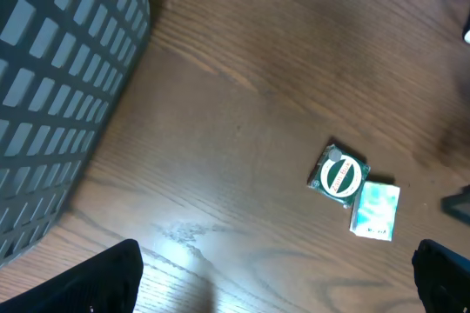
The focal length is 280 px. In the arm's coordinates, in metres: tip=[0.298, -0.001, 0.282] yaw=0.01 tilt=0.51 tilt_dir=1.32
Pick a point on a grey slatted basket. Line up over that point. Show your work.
Grey slatted basket: pixel (55, 103)
Where the gripper would land: (244, 189)
Error right in the picture ≈ -0.157 m
Error up in the picture ≈ 0.080 m
Picture right, in the arm's axes = (cos(yaw), sin(yaw)) = (cos(0.01), sin(0.01)) = (1.000, 0.010)
Picture up, in the arm's axes = (-sin(yaw), cos(yaw)) = (-0.010, 1.000)
Move = error right × picture right + error up × picture up = -0.157 × (1.000, 0.010) + 0.080 × (-0.010, 1.000) = (-0.158, 0.078) m
Target = tip + move = (0.298, -0.001) + (-0.158, 0.078) = (0.140, 0.077) m
Distance to move = √((-0.158)² + 0.078²) = 0.176 m
Lined up before moving (within 0.02 m)? 0.176 ≥ 0.02, so no
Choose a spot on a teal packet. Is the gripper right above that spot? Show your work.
Teal packet: pixel (376, 209)
Where the gripper would land: (244, 189)
Error right in the picture ≈ 0.176 m
Error up in the picture ≈ -0.025 m
Picture right, in the arm's axes = (cos(yaw), sin(yaw)) = (cos(0.01), sin(0.01)) = (1.000, 0.010)
Picture up, in the arm's axes = (-sin(yaw), cos(yaw)) = (-0.010, 1.000)
Move = error right × picture right + error up × picture up = 0.176 × (1.000, 0.010) + (-0.025) × (-0.010, 1.000) = (0.176, -0.023) m
Target = tip + move = (0.298, -0.001) + (0.176, -0.023) = (0.474, -0.024) m
Distance to move = √(0.176² + (-0.023)²) = 0.177 m
Lined up (within 0.02 m)? 0.177 ≥ 0.02, so no
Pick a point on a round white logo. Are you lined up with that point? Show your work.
Round white logo: pixel (340, 175)
Where the gripper would land: (244, 189)
Error right in the picture ≈ 0.127 m
Error up in the picture ≈ 0.021 m
Picture right, in the arm's axes = (cos(yaw), sin(yaw)) = (cos(0.01), sin(0.01)) = (1.000, 0.010)
Picture up, in the arm's axes = (-sin(yaw), cos(yaw)) = (-0.010, 1.000)
Move = error right × picture right + error up × picture up = 0.127 × (1.000, 0.010) + 0.021 × (-0.010, 1.000) = (0.127, 0.022) m
Target = tip + move = (0.298, -0.001) + (0.127, 0.022) = (0.425, 0.021) m
Distance to move = √(0.127² + 0.022²) = 0.129 m
Lined up (within 0.02 m)? 0.129 ≥ 0.02, so no
